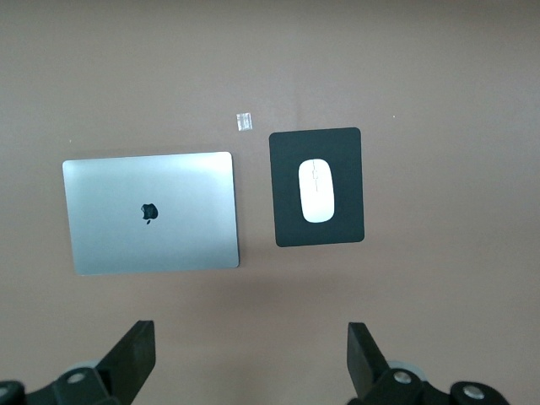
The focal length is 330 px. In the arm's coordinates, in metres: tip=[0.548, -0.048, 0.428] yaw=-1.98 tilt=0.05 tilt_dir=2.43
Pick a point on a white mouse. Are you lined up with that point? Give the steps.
White mouse: pixel (314, 170)
Going straight down, the gripper lands at: (270, 208)
Offset right in the image: about 0.079 m
Offset up in the image: about 0.067 m
Image right, in the arm's axes = (cos(yaw), sin(yaw)) = (cos(-1.98), sin(-1.98)) = (-0.398, -0.917)
Image up, in the arm's axes = (-sin(yaw), cos(yaw)) = (0.917, -0.398)
Move = offset right * image right + offset up * image up = 0.079 * (-0.398, -0.917) + 0.067 * (0.917, -0.398) = (0.030, -0.099) m
New position = tip + move = (0.548, -0.048) + (0.030, -0.099) = (0.578, -0.147) m
Length of the move = sqrt(0.030^2 + (-0.099)^2) = 0.103 m
Lined up (within 0.02 m)? 0.103 >= 0.02, so no
